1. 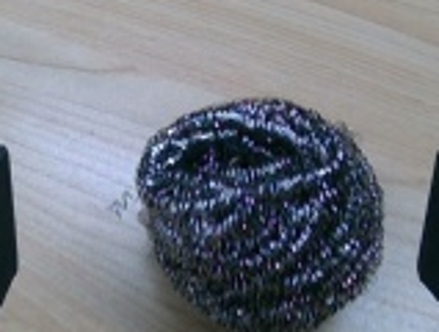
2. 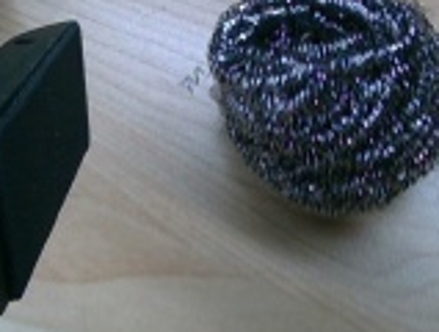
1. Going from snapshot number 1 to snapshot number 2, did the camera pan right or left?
Left.
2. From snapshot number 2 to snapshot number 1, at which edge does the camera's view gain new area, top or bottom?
Top.
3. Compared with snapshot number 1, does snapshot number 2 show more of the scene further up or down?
Down.
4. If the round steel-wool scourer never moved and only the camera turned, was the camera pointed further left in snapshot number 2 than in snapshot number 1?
Yes.
